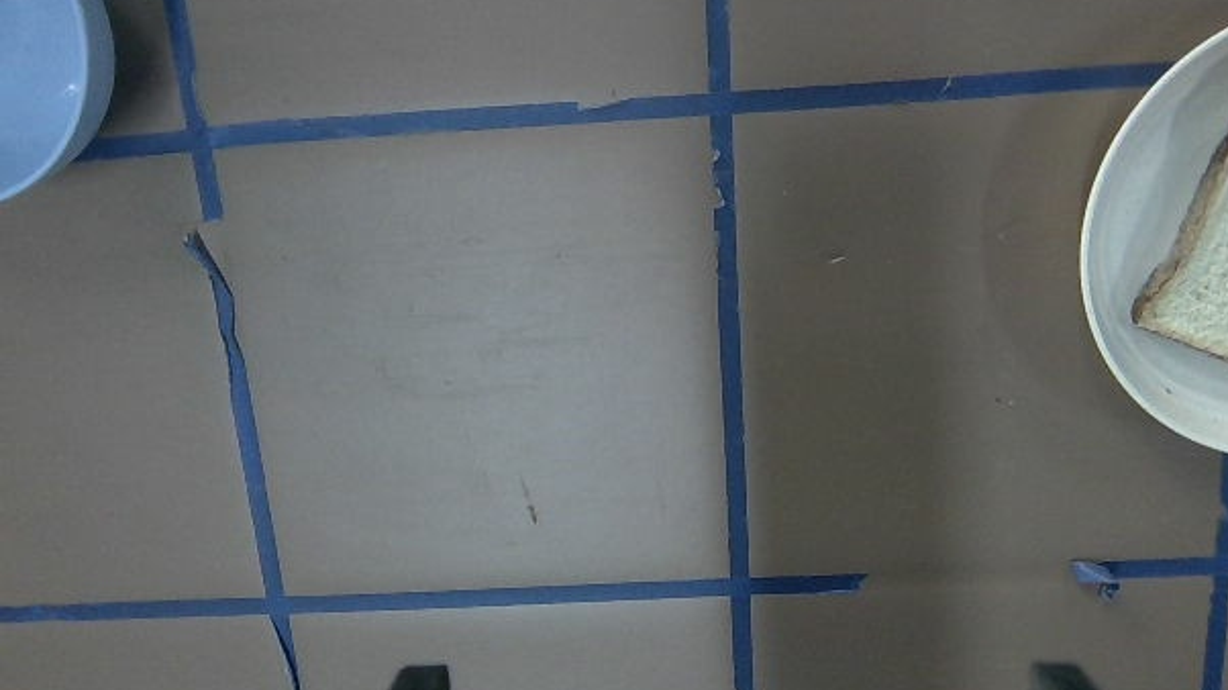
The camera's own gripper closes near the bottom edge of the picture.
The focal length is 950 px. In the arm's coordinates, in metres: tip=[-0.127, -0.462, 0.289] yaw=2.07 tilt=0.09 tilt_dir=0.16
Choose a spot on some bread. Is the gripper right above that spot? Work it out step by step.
Bread: at (1226, 294)
Going straight down, the gripper lands at: (705, 345)
Error right in the picture ≈ 0.231 m
Error up in the picture ≈ 0.024 m
Picture right, in the arm's axes = (cos(yaw), sin(yaw)) = (cos(2.07), sin(2.07)) = (-0.479, 0.878)
Picture up, in the arm's axes = (-sin(yaw), cos(yaw)) = (-0.878, -0.479)
Move = error right × picture right + error up × picture up = 0.231 × (-0.479, 0.878) + 0.024 × (-0.878, -0.479) = (-0.132, 0.191) m
Goal = tip + move = (-0.127, -0.462) + (-0.132, 0.191) = (-0.259, -0.271) m
Distance to move = √((-0.132)² + 0.191²) = 0.232 m
Lined up (within 0.02 m)? 0.232 ≥ 0.02, so no
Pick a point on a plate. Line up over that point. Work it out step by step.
Plate: at (1212, 401)
Going straight down, the gripper lands at: (705, 345)
Error right in the picture ≈ 0.236 m
Error up in the picture ≈ -0.029 m
Picture right, in the arm's axes = (cos(yaw), sin(yaw)) = (cos(2.07), sin(2.07)) = (-0.479, 0.878)
Picture up, in the arm's axes = (-sin(yaw), cos(yaw)) = (-0.878, -0.479)
Move = error right × picture right + error up × picture up = 0.236 × (-0.479, 0.878) + (-0.029) × (-0.878, -0.479) = (-0.088, 0.221) m
Goal = tip + move = (-0.127, -0.462) + (-0.088, 0.221) = (-0.215, -0.241) m
Distance to move = √((-0.088)² + 0.221²) = 0.238 m
Lined up before the move (within 0.02 m)? 0.238 ≥ 0.02, so no
